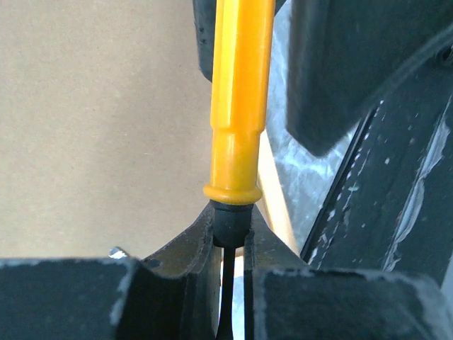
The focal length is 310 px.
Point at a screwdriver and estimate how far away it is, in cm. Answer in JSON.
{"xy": [243, 15], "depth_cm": 8.2}
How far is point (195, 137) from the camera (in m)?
0.26
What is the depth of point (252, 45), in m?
0.08
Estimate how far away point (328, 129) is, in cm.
6.9
